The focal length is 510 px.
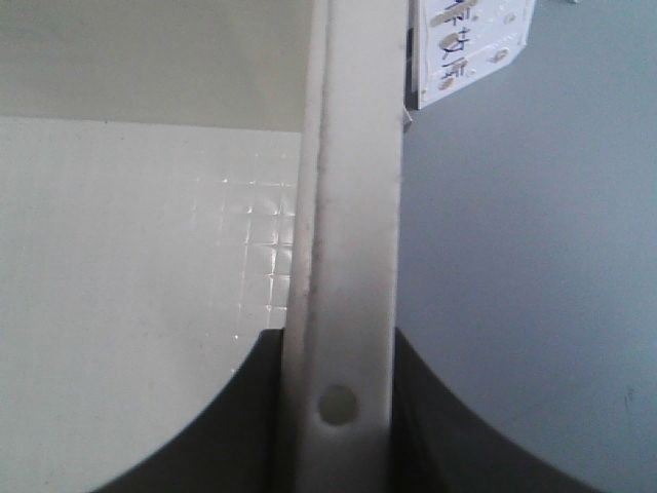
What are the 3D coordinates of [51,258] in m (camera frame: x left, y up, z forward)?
(0.300, -0.032, 0.558)

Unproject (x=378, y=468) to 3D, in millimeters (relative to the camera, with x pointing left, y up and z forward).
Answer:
(-8, -38, 80)

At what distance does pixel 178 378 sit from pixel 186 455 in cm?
43.2

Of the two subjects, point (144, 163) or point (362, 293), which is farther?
point (144, 163)

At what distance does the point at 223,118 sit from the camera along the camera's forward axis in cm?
52.0

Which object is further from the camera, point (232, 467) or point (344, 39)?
point (344, 39)

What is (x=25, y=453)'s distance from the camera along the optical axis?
0.463 m

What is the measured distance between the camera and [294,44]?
9.13 inches

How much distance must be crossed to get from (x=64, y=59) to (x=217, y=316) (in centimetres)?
26.8

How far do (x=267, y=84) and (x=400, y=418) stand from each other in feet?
0.963

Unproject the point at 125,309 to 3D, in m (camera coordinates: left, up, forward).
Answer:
(0.201, -0.081, 0.509)

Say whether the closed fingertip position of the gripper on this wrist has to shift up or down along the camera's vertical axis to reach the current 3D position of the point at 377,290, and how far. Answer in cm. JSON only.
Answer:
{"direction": "up", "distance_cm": 2.0}

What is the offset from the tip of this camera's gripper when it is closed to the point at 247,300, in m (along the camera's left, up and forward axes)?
(0.080, -0.041, 0.383)

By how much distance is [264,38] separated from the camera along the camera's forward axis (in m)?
0.230

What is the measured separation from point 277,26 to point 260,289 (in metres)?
0.323

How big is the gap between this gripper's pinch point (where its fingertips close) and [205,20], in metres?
0.164

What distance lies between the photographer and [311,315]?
84mm

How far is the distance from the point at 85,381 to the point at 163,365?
80 millimetres

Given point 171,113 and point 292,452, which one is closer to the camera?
point 292,452

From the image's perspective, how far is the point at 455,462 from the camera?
0.244 ft

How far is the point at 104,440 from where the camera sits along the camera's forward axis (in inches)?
17.47

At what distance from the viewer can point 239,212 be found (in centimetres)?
47.2

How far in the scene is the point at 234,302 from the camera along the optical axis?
0.508 meters

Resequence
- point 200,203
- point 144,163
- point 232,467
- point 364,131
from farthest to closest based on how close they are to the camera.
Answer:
1. point 144,163
2. point 200,203
3. point 364,131
4. point 232,467

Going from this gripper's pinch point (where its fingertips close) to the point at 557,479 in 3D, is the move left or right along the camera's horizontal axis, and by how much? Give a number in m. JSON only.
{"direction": "right", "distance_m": 0.032}

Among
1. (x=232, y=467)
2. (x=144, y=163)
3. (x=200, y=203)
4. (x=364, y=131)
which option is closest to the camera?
(x=232, y=467)

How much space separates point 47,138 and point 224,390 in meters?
0.728
